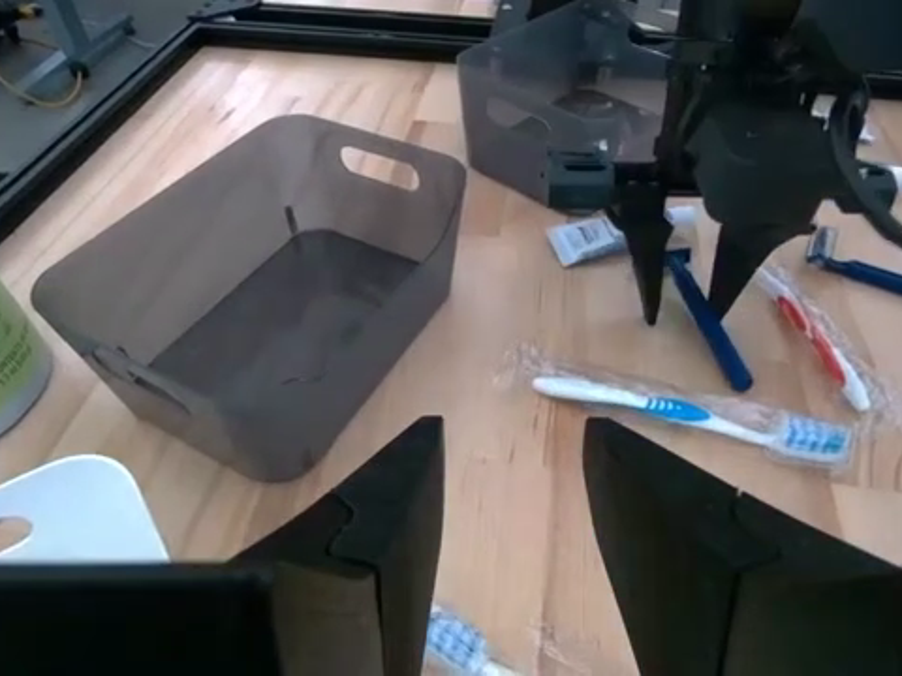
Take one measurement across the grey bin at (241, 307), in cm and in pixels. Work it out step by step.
Actual size ≈ 15.4 cm
Edges: (185, 177), (383, 374)
Apparent size = √((383 − 185)² + (374 − 177)²) = 279 px
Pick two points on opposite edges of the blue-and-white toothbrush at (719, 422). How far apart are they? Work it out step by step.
Actual size ≈ 16.0 cm
Edges: (533, 385), (849, 448)
Apparent size = √((849 − 533)² + (448 − 385)²) = 322 px
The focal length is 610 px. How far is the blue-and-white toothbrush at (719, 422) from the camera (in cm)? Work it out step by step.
Depth = focal length × actual size ÷ apparent size = 610 × 16.0 ÷ 322 = 30.3 cm
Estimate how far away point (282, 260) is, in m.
0.405
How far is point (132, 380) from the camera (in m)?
0.264
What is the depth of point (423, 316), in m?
0.356
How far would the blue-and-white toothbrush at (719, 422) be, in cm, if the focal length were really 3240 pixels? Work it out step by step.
Depth = focal length × actual size ÷ apparent size = 3240 × 16.0 ÷ 322 = 161.0 cm
